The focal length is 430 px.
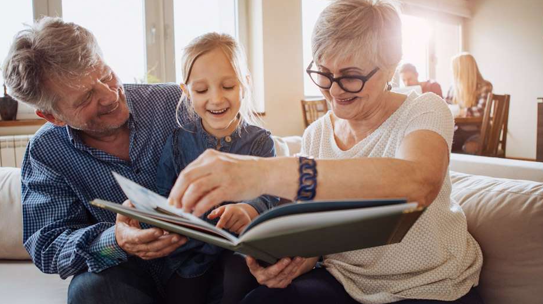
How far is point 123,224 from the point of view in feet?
3.54

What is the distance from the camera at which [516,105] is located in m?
7.47

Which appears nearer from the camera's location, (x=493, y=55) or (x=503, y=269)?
(x=503, y=269)

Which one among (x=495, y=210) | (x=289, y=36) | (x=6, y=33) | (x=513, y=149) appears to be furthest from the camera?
(x=513, y=149)

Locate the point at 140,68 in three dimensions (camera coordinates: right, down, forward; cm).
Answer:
(-124, -79, 403)

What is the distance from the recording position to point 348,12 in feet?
3.31

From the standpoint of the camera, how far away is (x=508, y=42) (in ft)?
24.6

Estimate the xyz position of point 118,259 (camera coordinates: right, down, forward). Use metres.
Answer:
(-0.42, 0.30, 1.18)

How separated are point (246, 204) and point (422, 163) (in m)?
0.50

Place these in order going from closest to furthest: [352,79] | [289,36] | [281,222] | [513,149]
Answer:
[281,222] < [352,79] < [289,36] < [513,149]

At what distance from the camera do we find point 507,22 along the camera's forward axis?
747 centimetres

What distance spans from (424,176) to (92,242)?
0.91m

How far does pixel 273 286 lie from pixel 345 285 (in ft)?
0.68

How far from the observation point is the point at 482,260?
115 centimetres

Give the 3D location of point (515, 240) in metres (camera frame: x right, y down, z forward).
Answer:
(0.65, 0.24, 1.15)

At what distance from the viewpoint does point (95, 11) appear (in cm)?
367

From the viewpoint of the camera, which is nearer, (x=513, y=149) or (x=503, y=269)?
(x=503, y=269)

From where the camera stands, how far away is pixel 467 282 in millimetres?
1059

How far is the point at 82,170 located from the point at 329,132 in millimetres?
776

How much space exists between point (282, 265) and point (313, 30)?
573 mm

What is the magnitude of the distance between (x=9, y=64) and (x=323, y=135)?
936 millimetres

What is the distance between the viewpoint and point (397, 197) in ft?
2.39

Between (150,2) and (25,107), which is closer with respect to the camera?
(25,107)
